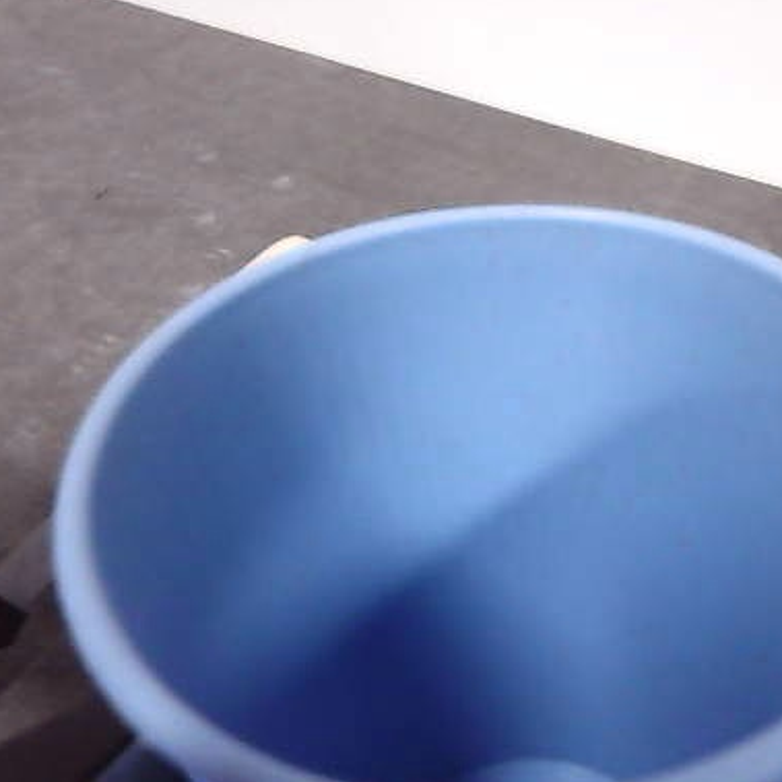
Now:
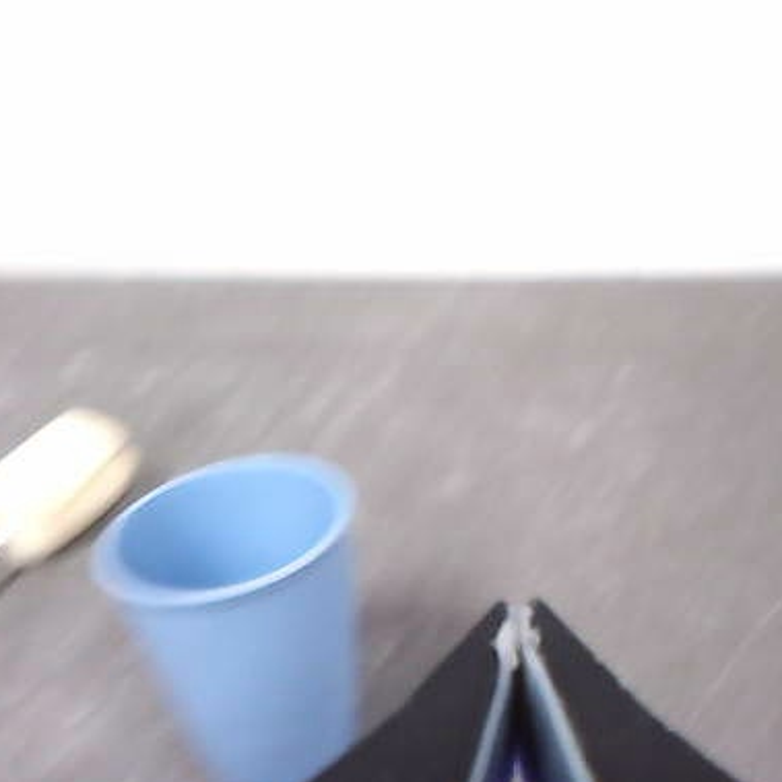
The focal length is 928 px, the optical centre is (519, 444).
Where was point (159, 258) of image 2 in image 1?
[369, 64]
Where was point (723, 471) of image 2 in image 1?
out of view
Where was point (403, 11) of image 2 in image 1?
out of view
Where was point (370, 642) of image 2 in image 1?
hidden
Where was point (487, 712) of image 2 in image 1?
on the gripper
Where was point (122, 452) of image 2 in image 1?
hidden
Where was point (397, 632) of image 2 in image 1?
hidden
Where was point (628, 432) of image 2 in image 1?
out of view
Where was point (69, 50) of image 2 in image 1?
out of view
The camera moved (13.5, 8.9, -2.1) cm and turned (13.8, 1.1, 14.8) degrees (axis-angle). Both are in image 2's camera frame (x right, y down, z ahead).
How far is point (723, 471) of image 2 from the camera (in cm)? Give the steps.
In image 1: out of view, so can't triangulate
Estimated depth ~ 51.2 cm
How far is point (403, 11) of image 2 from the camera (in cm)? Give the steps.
In image 1: out of view, so can't triangulate
Estimated depth ~ 71.2 cm
